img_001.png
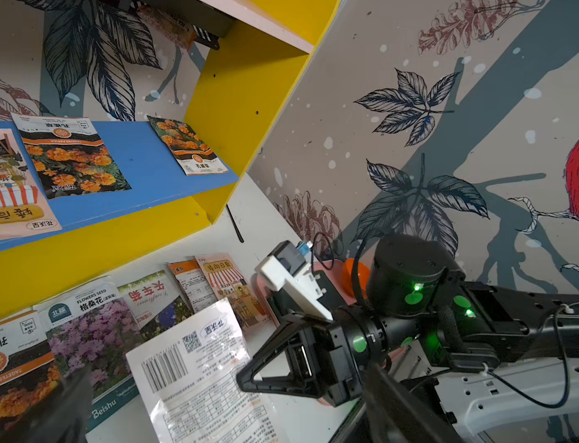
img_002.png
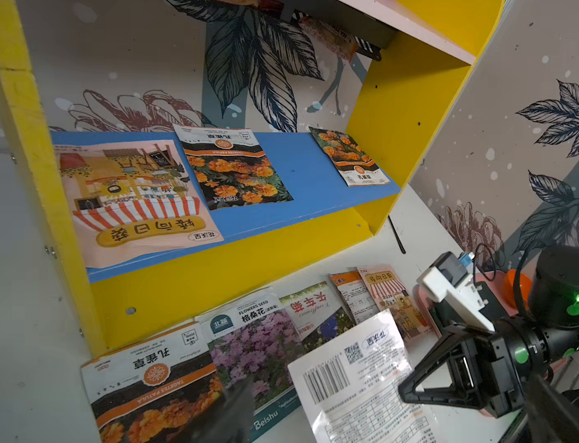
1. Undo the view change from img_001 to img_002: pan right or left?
right
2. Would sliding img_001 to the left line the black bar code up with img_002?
no
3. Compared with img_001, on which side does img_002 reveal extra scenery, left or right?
left
